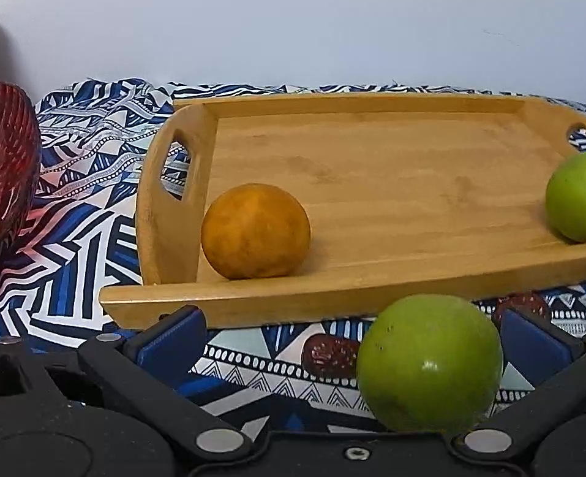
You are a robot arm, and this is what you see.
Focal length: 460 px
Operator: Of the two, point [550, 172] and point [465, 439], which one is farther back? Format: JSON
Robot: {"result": "point [550, 172]"}
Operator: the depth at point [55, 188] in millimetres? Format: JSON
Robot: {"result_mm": 338}
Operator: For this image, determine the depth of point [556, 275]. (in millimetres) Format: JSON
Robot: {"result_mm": 216}
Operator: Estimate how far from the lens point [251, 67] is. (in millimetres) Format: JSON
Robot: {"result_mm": 560}
